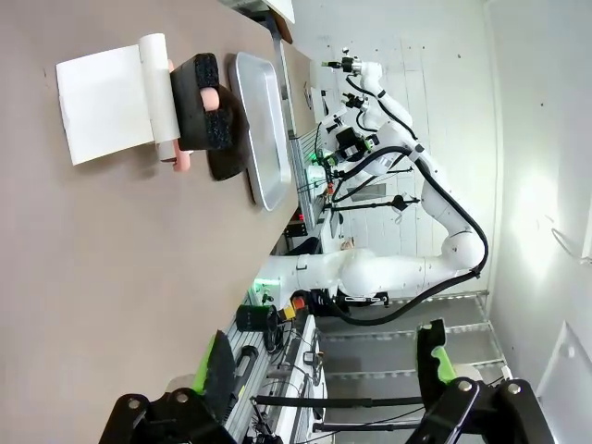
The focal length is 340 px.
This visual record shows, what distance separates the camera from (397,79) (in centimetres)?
338.0

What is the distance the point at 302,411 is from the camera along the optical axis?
110.8 cm

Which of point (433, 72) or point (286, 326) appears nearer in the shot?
point (286, 326)

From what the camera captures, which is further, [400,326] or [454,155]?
[400,326]

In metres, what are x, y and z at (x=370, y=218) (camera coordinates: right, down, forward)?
(0.852, -0.095, 3.805)

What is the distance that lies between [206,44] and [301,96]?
6.132 ft

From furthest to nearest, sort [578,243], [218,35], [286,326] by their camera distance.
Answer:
[578,243], [286,326], [218,35]

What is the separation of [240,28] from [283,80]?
4.254ft

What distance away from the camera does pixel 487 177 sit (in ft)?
11.442

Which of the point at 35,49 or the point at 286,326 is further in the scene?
the point at 286,326

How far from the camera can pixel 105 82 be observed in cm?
26.0

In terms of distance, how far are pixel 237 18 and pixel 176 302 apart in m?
0.652

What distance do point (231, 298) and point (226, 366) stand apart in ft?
1.656

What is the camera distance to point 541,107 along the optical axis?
2.178m

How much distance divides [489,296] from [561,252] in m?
1.992

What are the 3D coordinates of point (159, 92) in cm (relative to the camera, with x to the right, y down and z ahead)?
(-12.8, -12.6, 27.9)

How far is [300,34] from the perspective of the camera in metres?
3.424

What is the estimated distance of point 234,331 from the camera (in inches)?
35.81

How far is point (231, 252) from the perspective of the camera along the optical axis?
61.4cm

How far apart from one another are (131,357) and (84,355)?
0.071 meters

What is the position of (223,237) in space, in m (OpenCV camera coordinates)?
(-0.129, 0.018, 0.585)

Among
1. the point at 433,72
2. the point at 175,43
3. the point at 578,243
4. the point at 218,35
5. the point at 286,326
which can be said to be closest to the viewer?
the point at 175,43

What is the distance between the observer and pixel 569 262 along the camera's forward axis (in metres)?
1.978
